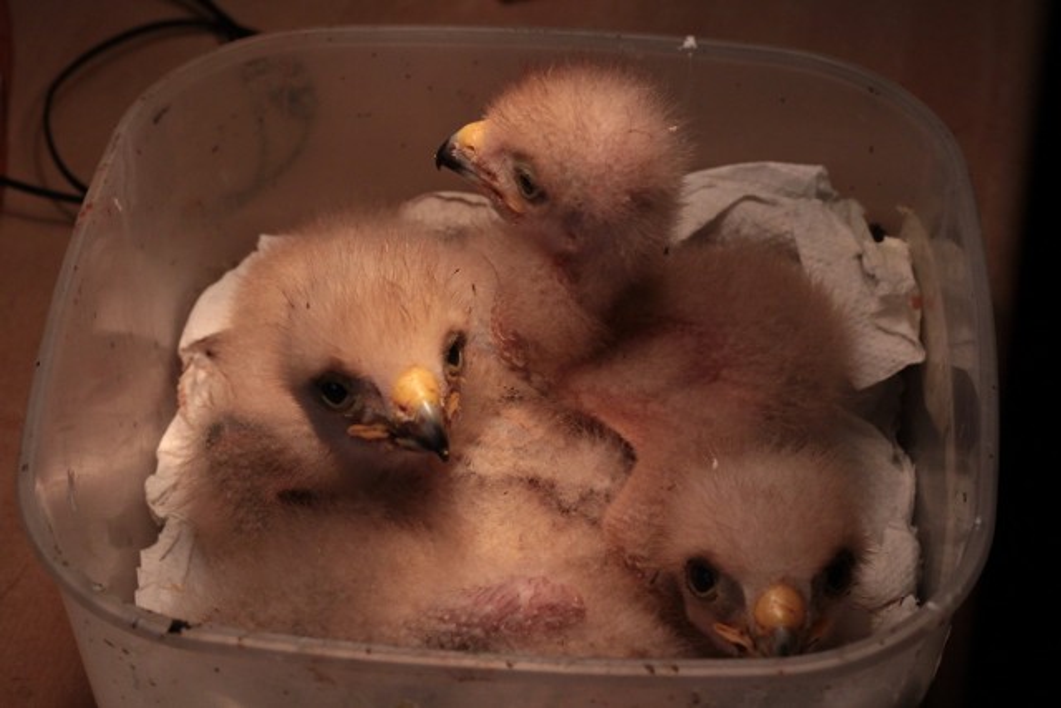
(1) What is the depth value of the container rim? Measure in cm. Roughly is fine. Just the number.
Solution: 33
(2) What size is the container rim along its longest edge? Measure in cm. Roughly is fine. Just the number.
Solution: 19
